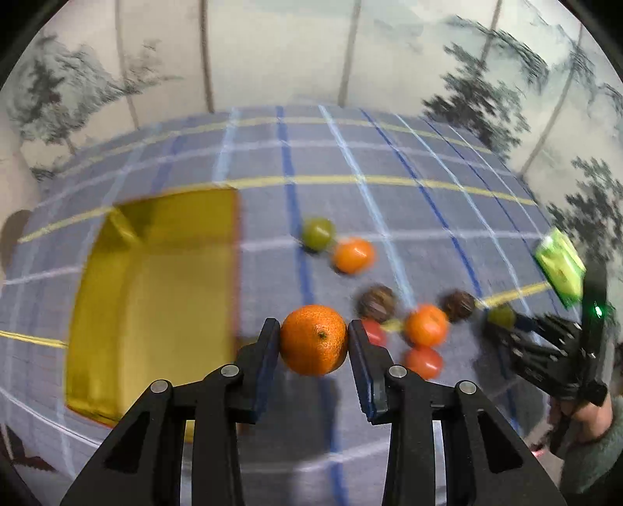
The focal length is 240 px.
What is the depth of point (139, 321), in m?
0.19
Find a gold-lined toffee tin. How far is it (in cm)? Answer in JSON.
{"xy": [156, 304], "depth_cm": 20.5}
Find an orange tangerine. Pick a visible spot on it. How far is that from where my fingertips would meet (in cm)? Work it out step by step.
Where the fingertips would meet: pixel (311, 325), depth: about 13.1 cm
Orange tangerine: pixel (314, 339), depth: about 10.8 cm
Ahead = object depth - fingertip depth = 10.8 - 13.1 = -2.3 cm
Right of the fingertips: about 0.1 cm
Down from the fingertips: about 0.1 cm
Straight-line distance = sqrt(ahead^2 + right^2 + down^2) = sqrt((-2.3)^2 + 0.1^2 + 0.1^2) = 2.3 cm
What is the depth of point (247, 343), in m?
0.20
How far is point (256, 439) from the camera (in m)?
0.15
